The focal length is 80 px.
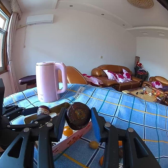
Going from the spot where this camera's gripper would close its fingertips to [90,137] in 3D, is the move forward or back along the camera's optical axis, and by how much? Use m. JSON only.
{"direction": "forward", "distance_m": 0.087}

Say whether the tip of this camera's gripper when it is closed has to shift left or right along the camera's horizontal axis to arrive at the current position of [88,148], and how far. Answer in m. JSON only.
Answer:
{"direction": "right", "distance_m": 0.026}

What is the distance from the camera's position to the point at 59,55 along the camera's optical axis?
2117 mm

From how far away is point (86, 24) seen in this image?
214.3 cm

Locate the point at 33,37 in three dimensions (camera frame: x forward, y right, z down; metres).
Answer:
(1.624, -1.388, -1.373)

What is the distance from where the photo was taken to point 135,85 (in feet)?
8.08

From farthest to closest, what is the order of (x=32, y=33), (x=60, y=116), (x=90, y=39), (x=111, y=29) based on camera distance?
(x=111, y=29) → (x=90, y=39) → (x=32, y=33) → (x=60, y=116)

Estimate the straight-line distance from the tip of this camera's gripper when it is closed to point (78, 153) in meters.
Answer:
0.14

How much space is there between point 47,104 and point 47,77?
0.14 meters

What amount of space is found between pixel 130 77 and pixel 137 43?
247.4cm

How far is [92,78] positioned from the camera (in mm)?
1529

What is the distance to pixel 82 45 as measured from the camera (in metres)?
2.31

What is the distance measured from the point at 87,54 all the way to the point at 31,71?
180.0 centimetres

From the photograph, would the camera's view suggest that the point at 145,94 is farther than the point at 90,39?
No

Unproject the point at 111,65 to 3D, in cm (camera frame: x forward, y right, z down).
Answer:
(275.7, 100.7, -69.3)

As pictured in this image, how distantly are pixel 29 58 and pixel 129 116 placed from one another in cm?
242.6

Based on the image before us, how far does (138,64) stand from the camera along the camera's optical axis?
3156 mm

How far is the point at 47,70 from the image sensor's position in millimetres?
363

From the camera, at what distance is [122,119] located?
11.39 inches

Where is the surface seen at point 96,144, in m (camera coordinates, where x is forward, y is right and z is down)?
(0.170, 0.038, 0.165)

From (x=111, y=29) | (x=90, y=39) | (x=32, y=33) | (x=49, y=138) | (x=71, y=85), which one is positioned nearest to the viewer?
(x=49, y=138)

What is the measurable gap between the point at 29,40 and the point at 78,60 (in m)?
1.65

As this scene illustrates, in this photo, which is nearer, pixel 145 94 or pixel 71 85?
pixel 71 85

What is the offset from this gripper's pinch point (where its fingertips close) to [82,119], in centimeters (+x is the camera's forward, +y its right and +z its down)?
(-2.7, 0.8, 0.3)

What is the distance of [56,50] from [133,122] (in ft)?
7.64

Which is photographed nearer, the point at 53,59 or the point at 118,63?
the point at 53,59

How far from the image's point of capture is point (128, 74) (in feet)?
9.12
